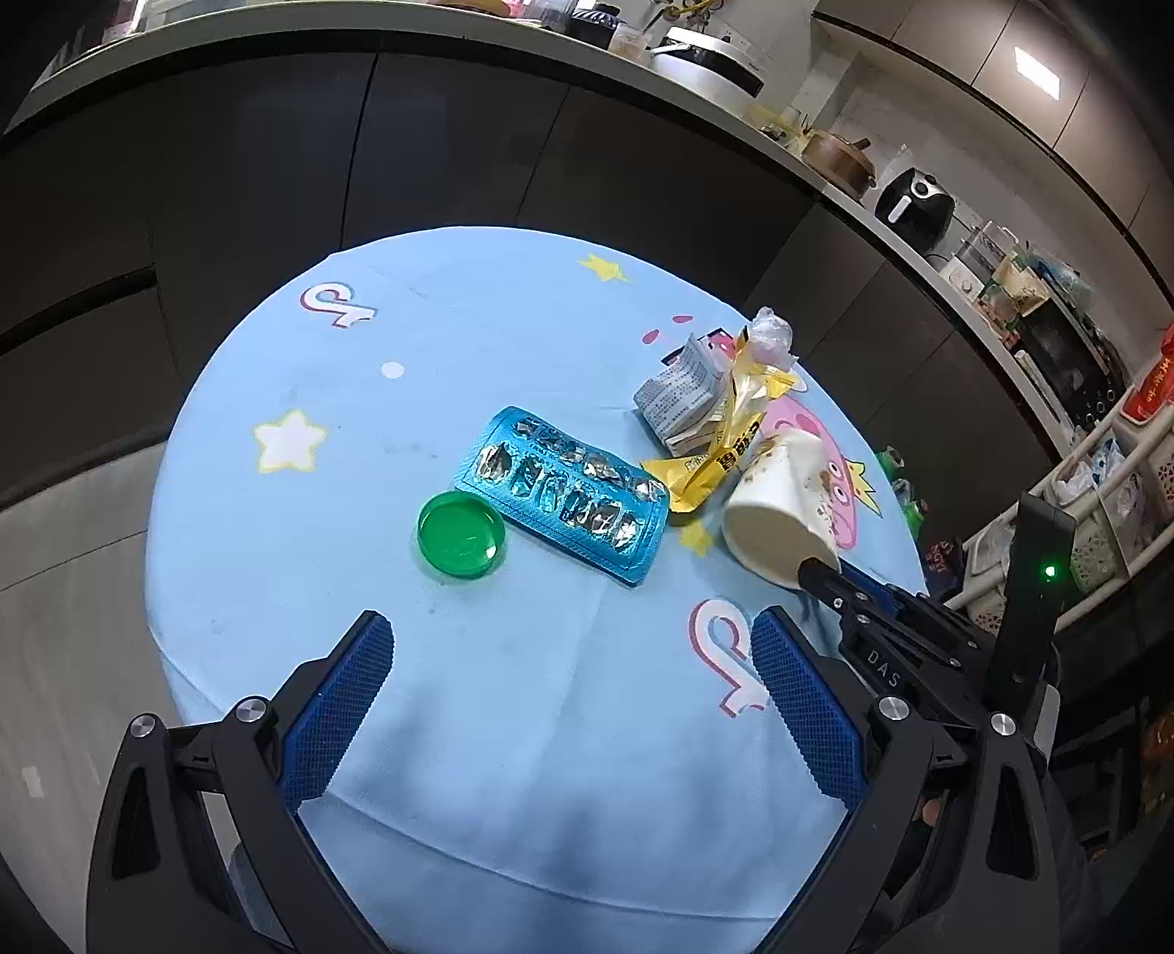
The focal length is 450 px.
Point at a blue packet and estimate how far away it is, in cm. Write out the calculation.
Pixel: (556, 485)
Edges: (476, 443), (659, 539)
Size in pixels = √((659 - 476)² + (539 - 443)²) = 207 px
Real size ≈ 9.7 cm
Depth = focal length · real size / size in pixels = 450 · 9.7 / 207 = 21.1 cm
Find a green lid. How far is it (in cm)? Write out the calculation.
Pixel: (458, 528)
Edges: (417, 529), (503, 538)
Size in pixels = √((503 - 417)² + (538 - 529)²) = 86 px
Real size ≈ 3.7 cm
Depth = focal length · real size / size in pixels = 450 · 3.7 / 86 = 19.4 cm
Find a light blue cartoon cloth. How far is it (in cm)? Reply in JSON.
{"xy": [572, 766], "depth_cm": 14.8}
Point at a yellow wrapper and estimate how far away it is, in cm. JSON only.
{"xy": [690, 478], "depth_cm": 23.3}
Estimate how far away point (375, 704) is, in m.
0.14
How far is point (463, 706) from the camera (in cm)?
14.8
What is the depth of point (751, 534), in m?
0.23
